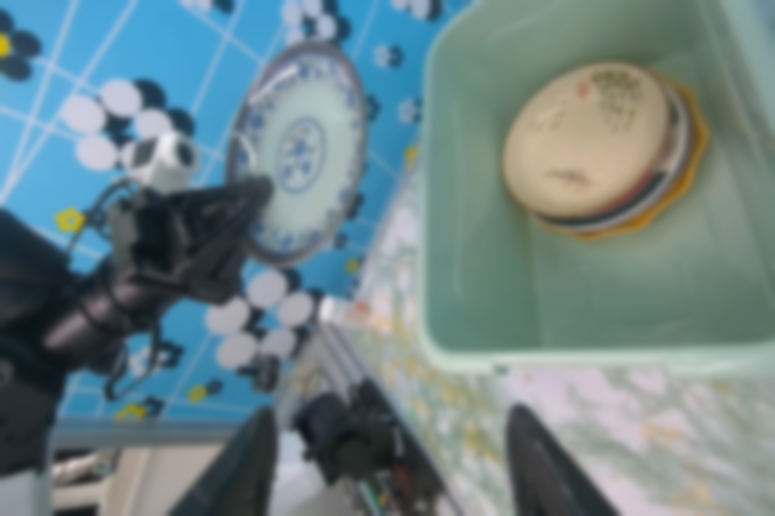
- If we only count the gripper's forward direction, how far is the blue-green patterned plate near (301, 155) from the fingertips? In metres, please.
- 0.20 m
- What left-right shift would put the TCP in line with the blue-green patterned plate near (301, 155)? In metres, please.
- left 0.06 m
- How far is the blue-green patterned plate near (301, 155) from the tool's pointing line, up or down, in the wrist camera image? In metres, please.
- up 0.01 m
